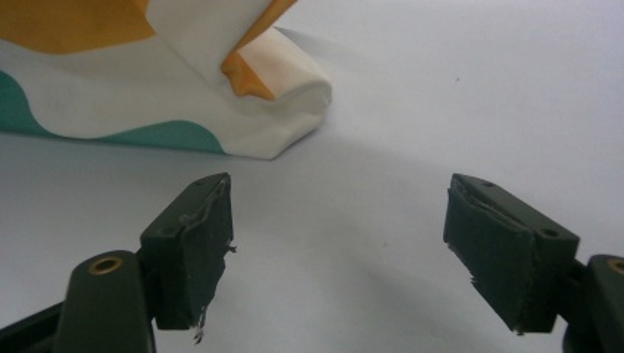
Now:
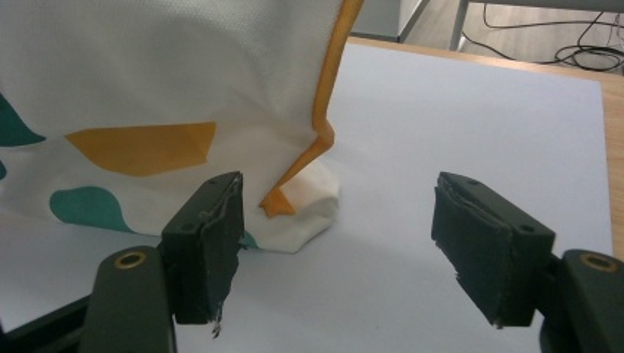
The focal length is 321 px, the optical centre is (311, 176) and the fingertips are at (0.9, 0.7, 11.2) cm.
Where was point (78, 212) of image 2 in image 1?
out of view
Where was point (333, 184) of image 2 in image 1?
[322, 77]
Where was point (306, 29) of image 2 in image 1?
out of view
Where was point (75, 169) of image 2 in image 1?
out of view
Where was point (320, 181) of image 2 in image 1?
[304, 64]
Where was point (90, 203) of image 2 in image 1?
out of view
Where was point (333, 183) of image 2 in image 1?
[322, 76]
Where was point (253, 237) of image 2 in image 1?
[217, 138]
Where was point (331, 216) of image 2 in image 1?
[321, 114]
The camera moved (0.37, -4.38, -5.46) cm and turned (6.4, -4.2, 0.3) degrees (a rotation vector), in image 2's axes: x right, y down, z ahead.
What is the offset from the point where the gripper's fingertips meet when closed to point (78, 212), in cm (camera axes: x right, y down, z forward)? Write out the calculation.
In image 1: out of view, so can't triangulate
Estimated depth: about 23.7 cm
Right of the camera: about -17.4 cm
Down from the camera: about 2.7 cm
From the fingertips = (right, down, depth) - fingertips = (-17.4, 2.7, 23.7) - (0.9, 0.7, 11.2) = (-18.3, 2.0, 12.5) cm
Between the fingers? no
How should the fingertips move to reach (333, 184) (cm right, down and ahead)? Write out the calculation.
In image 1: (322, 77)
Lens distortion: small
Without the rotation = (322, 77) rotated by (-6.4, 4.2, -0.3) degrees = (345, 115)
Parallax in y = 115 - 184 = -69 px
Pixels from centre = 115 - 176 = -61 px
Depth = (focal length * move down - pixels from centre * move ahead) / parallax = (321 * (-4.38) - (-61) * (-5.46)) / (-69) = (-1405.98 - 333.06) / (-69) = -1739.04 / (-69) = 25.2 cm
Right of the camera = (x - centre x) * depth / focal length = (333 - 311) * 25.2 / 321 = 1.7 cm
Down from the camera = (y - centre y) * depth / focal length = (184 - 176) * 25.2 / 321 = 0.6 cm
From the fingertips = (right, down, depth) - fingertips = (1.7, 0.6, 25.2) - (0.9, 0.7, 11.2) = (0.8, -0.1, 14.0) cm
Between the fingers? no
